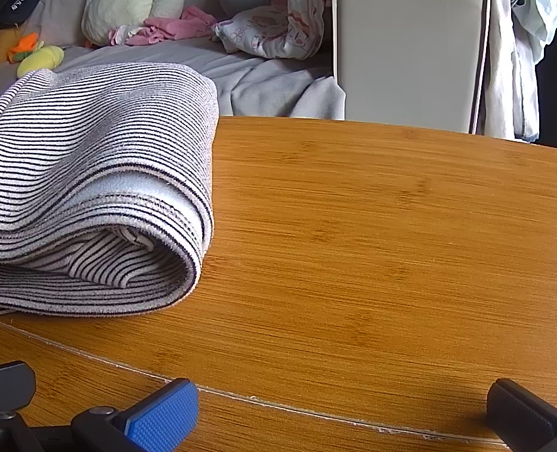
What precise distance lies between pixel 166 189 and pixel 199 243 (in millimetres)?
27

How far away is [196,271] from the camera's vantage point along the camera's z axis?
17.9 cm

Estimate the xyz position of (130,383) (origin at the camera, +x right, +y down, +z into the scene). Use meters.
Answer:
(-0.061, 0.061, 0.163)

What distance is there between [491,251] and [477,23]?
0.512m

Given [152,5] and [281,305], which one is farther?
[152,5]

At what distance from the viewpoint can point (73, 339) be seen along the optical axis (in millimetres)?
186

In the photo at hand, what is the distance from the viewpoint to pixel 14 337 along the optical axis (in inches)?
7.44

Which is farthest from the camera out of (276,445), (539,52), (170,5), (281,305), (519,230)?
(170,5)

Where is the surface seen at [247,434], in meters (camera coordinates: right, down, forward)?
(-0.012, 0.070, 0.140)

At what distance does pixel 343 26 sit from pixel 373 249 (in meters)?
0.552

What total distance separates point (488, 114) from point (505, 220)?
586mm

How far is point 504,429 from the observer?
0.106 meters

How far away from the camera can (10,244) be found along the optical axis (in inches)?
7.26

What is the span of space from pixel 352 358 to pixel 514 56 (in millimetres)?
860

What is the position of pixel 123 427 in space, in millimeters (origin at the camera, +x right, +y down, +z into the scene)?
(-36, 43, 87)

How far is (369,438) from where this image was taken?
0.439ft

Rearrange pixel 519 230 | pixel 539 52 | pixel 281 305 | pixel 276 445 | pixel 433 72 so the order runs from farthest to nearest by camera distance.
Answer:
pixel 539 52 → pixel 433 72 → pixel 519 230 → pixel 281 305 → pixel 276 445

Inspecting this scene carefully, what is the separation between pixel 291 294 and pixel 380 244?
0.182ft

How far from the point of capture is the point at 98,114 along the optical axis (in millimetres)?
233

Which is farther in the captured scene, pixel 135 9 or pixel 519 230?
pixel 135 9

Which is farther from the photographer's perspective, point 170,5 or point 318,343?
point 170,5

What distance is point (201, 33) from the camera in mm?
1169

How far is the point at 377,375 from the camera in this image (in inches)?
6.12
